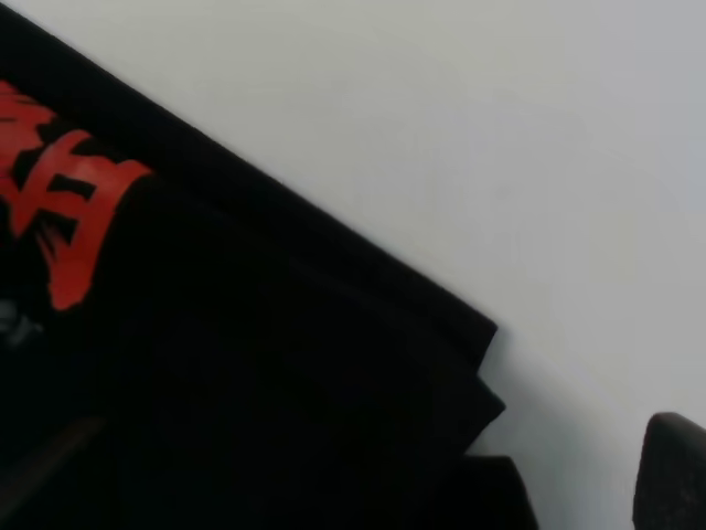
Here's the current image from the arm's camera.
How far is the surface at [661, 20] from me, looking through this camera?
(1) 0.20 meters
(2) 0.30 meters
(1)
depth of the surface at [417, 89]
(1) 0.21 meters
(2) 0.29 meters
(1)
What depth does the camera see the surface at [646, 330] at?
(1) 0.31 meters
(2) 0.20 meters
(2)
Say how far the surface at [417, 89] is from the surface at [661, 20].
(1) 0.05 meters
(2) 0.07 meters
(2)
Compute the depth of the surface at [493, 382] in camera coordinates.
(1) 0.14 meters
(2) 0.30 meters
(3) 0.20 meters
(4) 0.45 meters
(3)
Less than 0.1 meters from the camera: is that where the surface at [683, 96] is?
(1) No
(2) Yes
(1)
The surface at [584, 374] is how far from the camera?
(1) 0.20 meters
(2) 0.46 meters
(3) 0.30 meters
(1)
